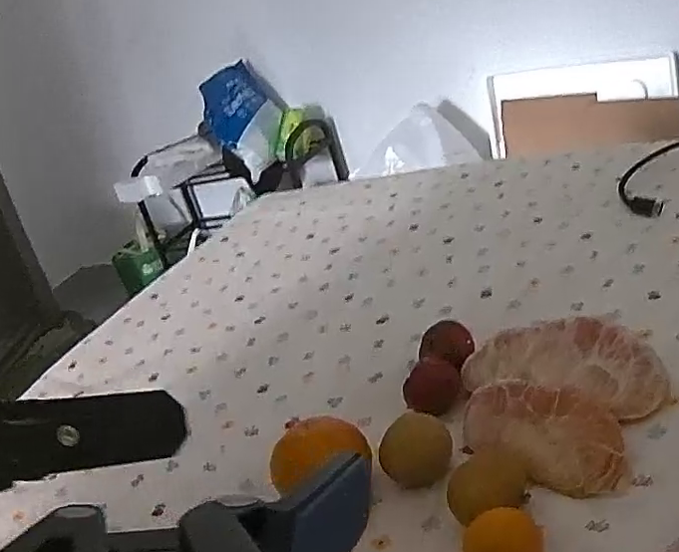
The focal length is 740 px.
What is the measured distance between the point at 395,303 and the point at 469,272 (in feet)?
0.148

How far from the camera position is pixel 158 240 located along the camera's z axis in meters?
2.279

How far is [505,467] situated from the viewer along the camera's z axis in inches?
9.54

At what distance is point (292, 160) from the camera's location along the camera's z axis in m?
1.900

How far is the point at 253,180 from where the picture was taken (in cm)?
192.9

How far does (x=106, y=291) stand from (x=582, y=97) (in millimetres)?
1836

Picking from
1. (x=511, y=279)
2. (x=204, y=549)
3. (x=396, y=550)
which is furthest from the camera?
(x=511, y=279)

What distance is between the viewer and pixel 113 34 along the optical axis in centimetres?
228.2

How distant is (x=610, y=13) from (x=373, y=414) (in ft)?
4.975

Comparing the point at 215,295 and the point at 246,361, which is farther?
the point at 215,295

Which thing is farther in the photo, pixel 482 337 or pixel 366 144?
pixel 366 144

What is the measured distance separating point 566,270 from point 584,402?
0.457 ft

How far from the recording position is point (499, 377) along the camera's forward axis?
11.99 inches

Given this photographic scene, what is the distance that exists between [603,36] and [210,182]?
46.49 inches

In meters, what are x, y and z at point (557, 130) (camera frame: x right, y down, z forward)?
(0.502, -0.346, 1.664)

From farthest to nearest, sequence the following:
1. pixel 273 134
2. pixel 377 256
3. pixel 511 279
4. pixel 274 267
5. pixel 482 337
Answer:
1. pixel 273 134
2. pixel 274 267
3. pixel 377 256
4. pixel 511 279
5. pixel 482 337

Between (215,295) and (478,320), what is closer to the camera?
(478,320)

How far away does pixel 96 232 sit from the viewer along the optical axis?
9.110 ft

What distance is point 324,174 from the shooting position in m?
2.064

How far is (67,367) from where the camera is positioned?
484 millimetres

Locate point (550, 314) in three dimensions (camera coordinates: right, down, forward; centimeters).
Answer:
(10.1, 1.8, 34.7)

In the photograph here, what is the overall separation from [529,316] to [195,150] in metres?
1.854

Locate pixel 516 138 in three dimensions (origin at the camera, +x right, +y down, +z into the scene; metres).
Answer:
(0.419, -0.332, 1.732)
